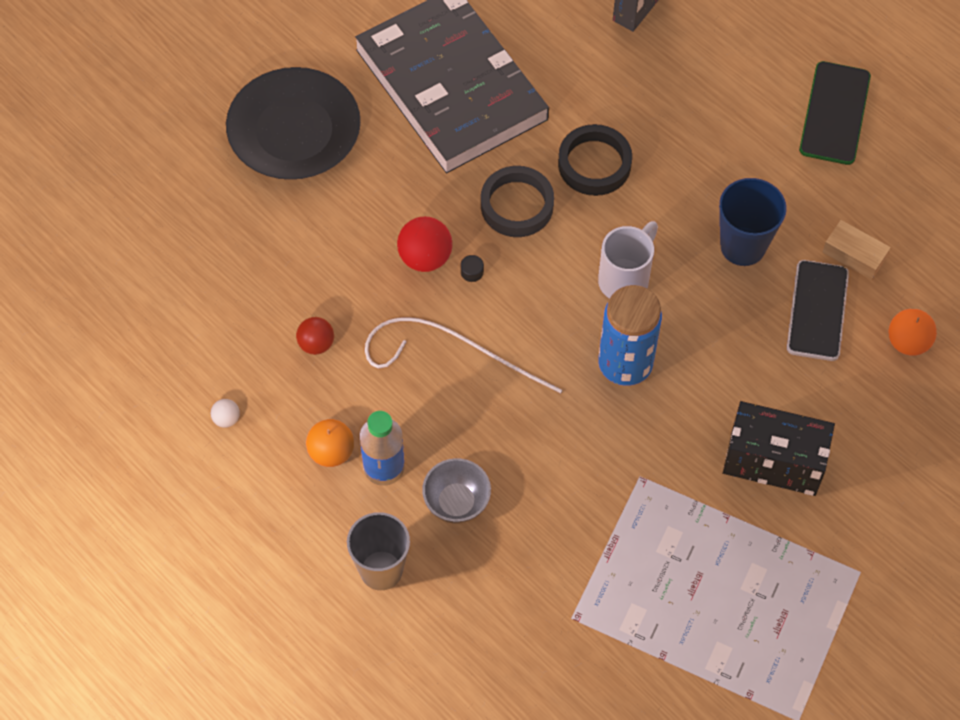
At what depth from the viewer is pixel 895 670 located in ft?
7.80

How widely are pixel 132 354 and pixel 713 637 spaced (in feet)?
2.72

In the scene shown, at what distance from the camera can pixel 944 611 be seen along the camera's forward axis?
2.41 meters

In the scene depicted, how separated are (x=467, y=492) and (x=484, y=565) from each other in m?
0.10

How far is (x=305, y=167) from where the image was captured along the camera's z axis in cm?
268.5

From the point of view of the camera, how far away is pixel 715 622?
2.40 m

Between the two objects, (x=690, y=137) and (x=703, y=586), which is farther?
(x=690, y=137)

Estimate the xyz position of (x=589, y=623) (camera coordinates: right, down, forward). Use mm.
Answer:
(133, 321, 2403)

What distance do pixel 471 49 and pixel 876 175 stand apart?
1.919ft

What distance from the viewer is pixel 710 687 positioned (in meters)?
2.37

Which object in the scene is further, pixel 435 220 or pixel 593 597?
pixel 435 220

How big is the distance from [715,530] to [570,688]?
0.28 meters

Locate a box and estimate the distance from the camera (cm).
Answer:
[778,448], 242.6 cm

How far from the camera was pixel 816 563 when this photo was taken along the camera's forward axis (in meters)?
2.44

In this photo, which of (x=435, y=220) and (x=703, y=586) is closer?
(x=703, y=586)

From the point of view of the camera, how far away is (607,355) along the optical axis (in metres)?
2.50

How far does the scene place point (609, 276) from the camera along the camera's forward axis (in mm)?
2562

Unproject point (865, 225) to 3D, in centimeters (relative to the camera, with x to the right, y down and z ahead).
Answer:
(52.0, -18.1, 266.2)
